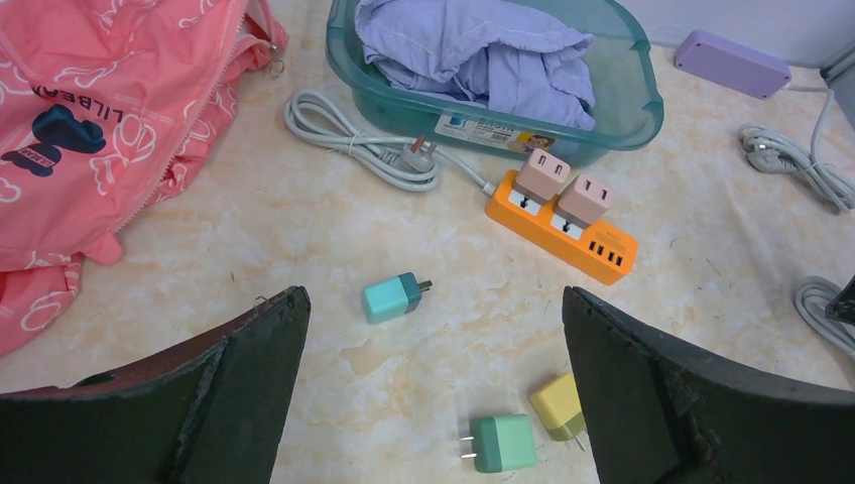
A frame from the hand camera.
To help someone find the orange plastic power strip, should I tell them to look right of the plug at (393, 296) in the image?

yes

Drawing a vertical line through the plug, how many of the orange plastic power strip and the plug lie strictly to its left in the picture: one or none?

none

